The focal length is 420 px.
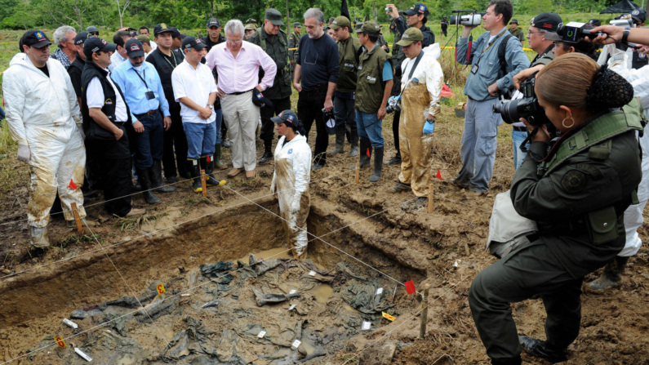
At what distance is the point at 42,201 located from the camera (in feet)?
16.3

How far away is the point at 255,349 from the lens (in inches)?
176

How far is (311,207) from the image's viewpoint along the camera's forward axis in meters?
6.48

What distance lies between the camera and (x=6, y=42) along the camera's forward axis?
24984 mm

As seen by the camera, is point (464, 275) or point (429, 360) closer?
point (429, 360)

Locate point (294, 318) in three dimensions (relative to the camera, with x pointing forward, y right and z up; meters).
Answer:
(4.91, -0.36, -1.60)

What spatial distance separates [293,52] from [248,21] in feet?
6.80

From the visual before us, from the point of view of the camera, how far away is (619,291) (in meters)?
3.70

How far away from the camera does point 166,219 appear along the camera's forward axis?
589 cm

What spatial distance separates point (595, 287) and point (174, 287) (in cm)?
482

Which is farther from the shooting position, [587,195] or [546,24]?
[546,24]

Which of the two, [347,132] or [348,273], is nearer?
[348,273]

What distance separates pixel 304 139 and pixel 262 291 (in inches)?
83.1

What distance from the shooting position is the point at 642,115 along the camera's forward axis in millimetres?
2467

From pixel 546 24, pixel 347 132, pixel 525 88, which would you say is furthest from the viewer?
pixel 347 132

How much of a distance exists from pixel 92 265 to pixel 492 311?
484cm

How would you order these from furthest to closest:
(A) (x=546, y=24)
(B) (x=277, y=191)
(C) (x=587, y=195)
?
(B) (x=277, y=191) → (A) (x=546, y=24) → (C) (x=587, y=195)

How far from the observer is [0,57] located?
65.5 ft

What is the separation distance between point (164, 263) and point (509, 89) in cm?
492

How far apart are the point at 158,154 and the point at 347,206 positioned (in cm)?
295

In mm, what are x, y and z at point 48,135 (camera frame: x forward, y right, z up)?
(4898, -3234, 555)

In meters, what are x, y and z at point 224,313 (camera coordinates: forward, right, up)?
(4.95, -1.19, -1.55)

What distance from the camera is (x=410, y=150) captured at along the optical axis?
5.60 m
